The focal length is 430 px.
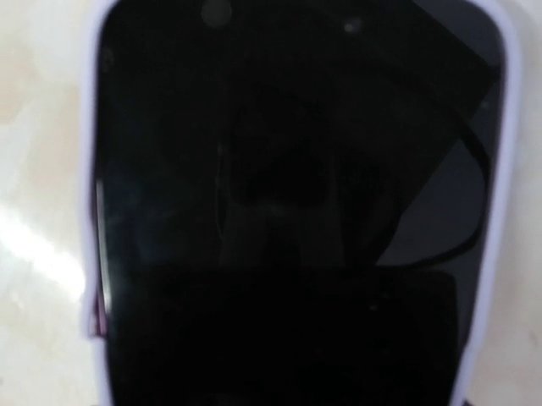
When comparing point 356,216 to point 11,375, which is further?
point 11,375

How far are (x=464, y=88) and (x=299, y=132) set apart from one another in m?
0.031

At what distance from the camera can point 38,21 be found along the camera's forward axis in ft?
0.251

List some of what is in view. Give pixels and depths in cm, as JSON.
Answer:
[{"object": "pale lilac case", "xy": [509, 101], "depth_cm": 7.5}]

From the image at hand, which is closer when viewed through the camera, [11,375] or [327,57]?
[327,57]

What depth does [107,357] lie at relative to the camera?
0.086m

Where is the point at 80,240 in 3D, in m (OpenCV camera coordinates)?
(-0.039, 0.008, 0.087)

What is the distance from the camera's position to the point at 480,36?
0.233ft

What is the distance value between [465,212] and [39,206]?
86 millimetres

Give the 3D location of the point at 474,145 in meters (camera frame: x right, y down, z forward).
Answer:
(0.038, -0.011, 0.075)

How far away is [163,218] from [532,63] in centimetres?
7.9

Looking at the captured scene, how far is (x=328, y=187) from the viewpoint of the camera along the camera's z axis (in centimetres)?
7.5

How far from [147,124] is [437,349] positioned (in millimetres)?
70

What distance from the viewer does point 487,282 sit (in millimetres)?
86

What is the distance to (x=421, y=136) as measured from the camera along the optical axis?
2.89 inches

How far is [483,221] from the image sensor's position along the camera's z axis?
3.06 inches

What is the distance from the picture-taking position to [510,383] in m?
0.095
